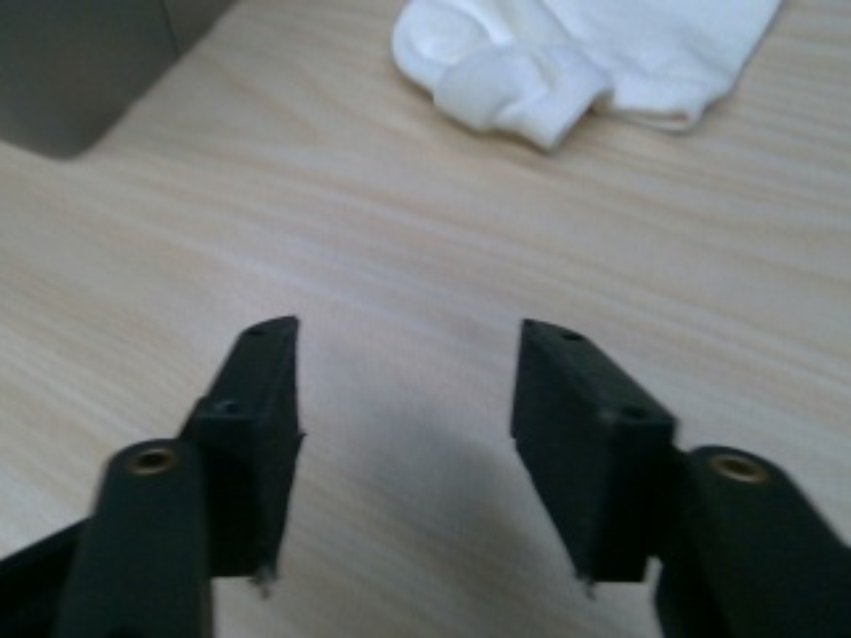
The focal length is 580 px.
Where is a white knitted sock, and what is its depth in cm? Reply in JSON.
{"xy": [517, 62], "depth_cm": 16.5}
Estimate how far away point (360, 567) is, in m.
0.118
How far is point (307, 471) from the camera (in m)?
0.128
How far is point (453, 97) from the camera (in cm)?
16.7
